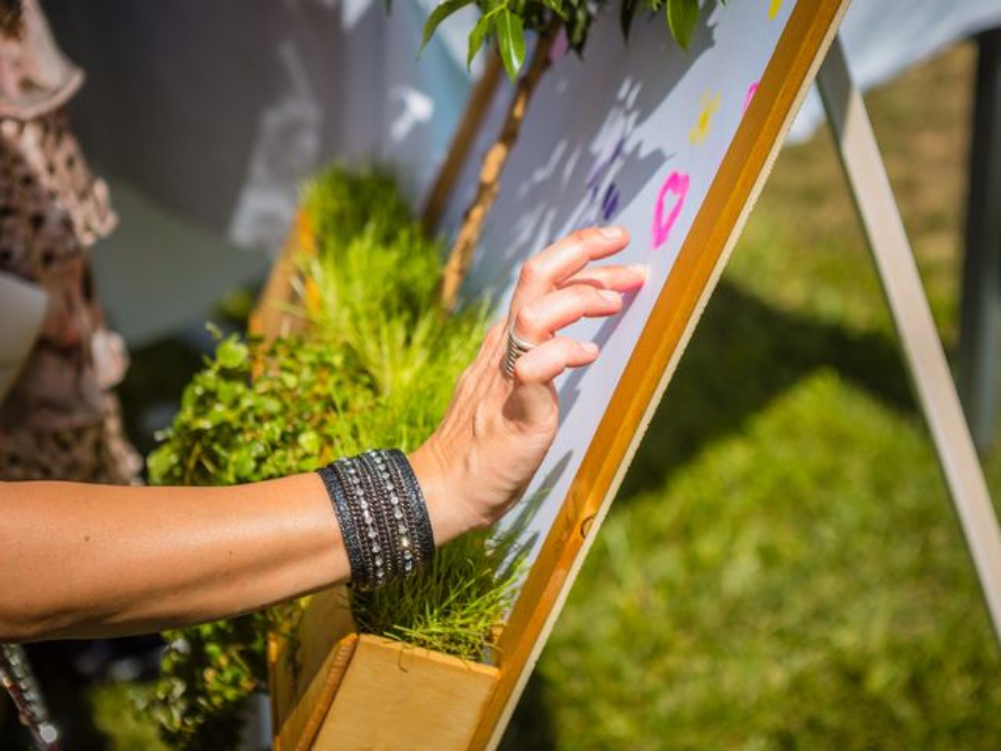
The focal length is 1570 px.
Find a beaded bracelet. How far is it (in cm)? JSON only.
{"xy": [379, 515], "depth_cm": 73.1}
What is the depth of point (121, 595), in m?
0.700
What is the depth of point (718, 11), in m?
0.792
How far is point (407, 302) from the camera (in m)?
1.021
